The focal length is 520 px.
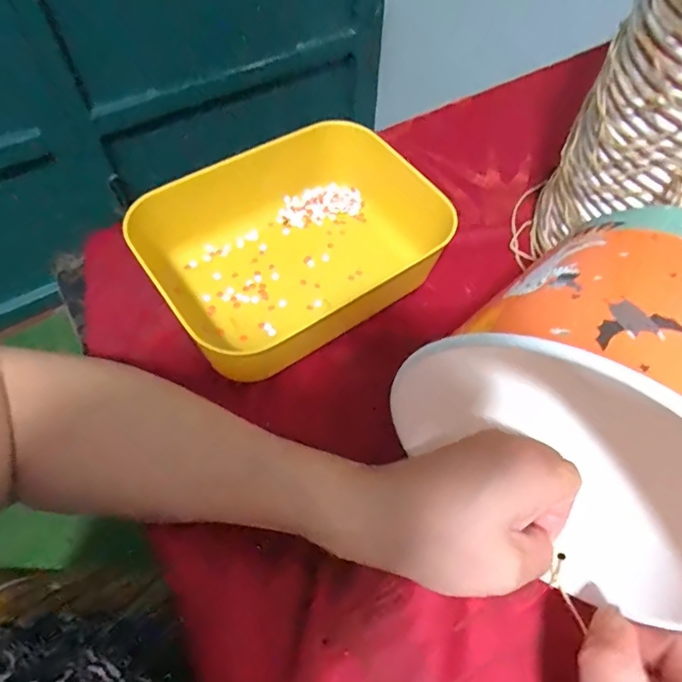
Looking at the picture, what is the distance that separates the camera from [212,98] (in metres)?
0.33

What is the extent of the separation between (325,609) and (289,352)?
140mm

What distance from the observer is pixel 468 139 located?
476 mm

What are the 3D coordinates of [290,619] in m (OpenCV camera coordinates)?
(-0.027, 0.146, 0.271)

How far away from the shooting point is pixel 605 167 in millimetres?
314

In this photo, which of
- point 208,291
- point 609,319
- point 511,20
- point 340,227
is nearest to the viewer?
point 609,319

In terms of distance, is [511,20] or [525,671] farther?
[511,20]

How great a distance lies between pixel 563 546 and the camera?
278mm

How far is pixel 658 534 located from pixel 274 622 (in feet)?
0.67

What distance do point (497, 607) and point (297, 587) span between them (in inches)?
4.17

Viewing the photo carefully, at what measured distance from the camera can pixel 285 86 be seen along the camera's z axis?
0.37 meters

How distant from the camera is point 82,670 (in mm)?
244

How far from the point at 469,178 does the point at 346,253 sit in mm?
136

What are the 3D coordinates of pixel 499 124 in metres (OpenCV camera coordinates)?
(0.151, -0.206, 0.492)

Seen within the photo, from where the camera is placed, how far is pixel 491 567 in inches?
8.82

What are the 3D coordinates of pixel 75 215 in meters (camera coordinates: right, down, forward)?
(-0.169, -0.080, 0.330)

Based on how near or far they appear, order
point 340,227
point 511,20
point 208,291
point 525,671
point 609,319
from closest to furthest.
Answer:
point 609,319, point 525,671, point 208,291, point 340,227, point 511,20

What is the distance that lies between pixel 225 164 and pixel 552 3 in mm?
406

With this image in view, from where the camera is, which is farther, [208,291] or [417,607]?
[208,291]

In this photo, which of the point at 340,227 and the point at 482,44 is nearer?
the point at 340,227

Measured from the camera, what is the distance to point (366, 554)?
231mm

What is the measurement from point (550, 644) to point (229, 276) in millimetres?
296

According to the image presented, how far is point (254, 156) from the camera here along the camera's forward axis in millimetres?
371
